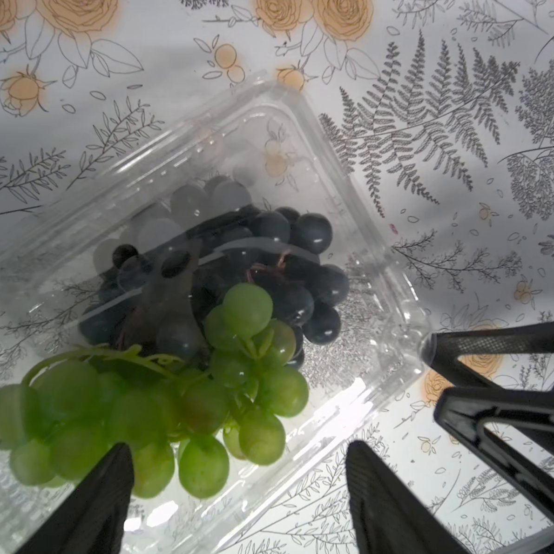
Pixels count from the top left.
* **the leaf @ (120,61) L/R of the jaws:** left
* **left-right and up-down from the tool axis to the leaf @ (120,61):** 6 cm to the left and 11 cm up
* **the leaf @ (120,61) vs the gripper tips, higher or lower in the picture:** higher
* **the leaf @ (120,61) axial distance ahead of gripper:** 13 cm
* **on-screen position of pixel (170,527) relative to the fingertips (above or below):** below
